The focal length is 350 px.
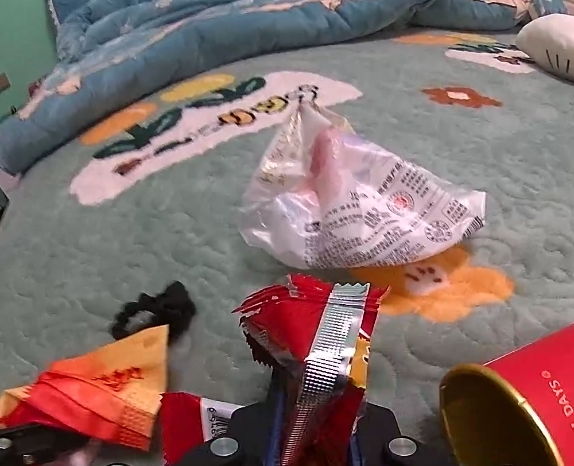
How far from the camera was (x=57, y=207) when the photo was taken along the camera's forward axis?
320mm

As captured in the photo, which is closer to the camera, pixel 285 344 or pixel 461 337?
pixel 285 344

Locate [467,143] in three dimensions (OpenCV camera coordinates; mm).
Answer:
(148, -81, 264)

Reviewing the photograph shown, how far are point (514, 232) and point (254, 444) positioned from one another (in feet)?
0.615

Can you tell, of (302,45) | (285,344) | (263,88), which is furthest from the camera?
(302,45)

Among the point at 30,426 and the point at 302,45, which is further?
the point at 302,45

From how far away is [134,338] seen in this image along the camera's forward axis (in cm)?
14.1

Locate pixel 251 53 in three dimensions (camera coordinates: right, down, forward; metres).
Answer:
(-0.064, -0.315, 0.559)

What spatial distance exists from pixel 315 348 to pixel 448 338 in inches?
3.47

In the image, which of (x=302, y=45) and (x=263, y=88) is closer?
(x=263, y=88)

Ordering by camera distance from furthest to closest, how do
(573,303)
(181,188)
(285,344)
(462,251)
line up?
(181,188), (462,251), (573,303), (285,344)

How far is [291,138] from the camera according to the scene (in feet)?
0.678

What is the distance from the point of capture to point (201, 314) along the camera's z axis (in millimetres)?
178

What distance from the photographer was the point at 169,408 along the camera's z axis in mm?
108

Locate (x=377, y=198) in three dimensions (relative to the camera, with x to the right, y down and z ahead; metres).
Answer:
(0.044, -0.018, 0.169)

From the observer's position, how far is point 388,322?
156mm

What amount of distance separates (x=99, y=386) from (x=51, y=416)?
27 millimetres

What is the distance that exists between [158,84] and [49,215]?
308mm

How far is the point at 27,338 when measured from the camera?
189mm

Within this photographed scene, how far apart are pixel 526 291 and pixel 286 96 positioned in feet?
1.073

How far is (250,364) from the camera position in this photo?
0.152 meters

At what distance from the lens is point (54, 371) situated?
124mm

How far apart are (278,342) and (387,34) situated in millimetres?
729
